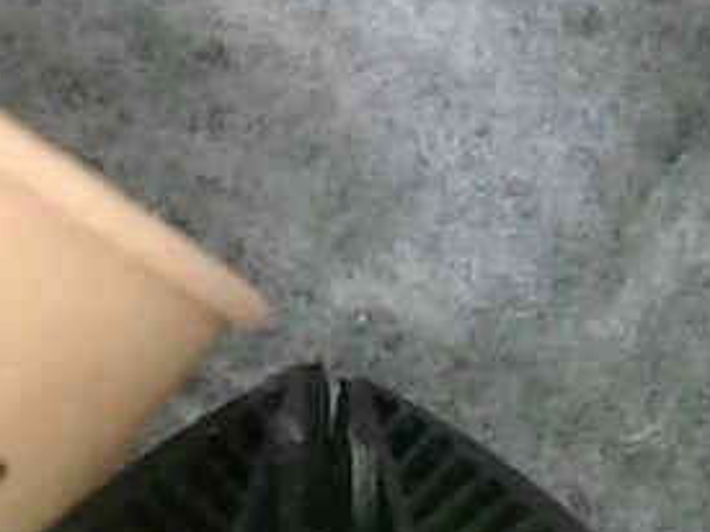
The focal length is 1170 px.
Check: the surface at x=651, y=112 nearer than 15 in to camera?
=> Yes.
Check: the surface at x=171, y=375 nearer than 2 in to camera?
=> No.
Check: the surface at x=651, y=78 nearer than 4 in to camera?
=> No.
